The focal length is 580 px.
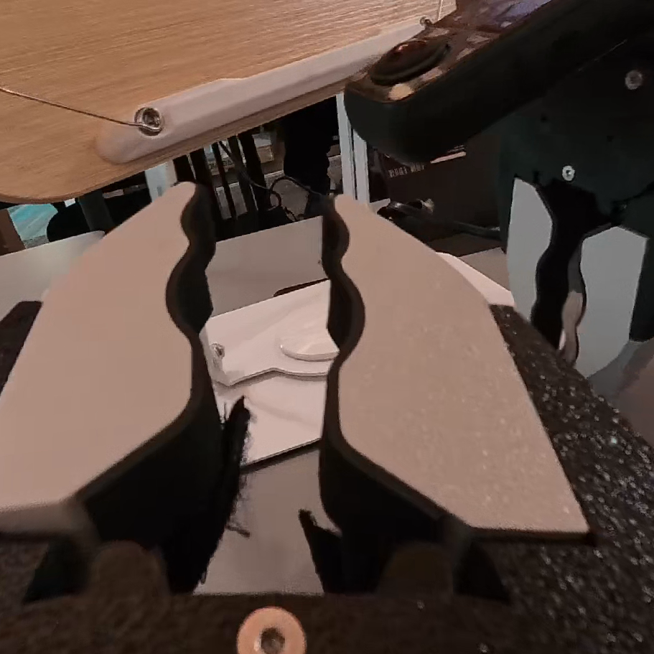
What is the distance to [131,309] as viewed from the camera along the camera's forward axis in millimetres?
89

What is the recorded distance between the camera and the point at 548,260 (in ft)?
0.833

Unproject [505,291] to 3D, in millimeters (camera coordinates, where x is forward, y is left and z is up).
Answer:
(373, -107, 26)

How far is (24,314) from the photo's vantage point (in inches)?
3.40

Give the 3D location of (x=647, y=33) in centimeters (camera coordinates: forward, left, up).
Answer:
(17.3, -9.5, 8.9)

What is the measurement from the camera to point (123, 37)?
0.721ft

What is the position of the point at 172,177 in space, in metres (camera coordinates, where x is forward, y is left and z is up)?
(0.259, 0.074, 0.072)

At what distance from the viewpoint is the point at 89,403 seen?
2.95 inches

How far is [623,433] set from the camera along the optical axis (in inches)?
3.16

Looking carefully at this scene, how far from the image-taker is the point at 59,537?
0.063 meters

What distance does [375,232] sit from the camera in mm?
111

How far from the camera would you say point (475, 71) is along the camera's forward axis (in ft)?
0.516
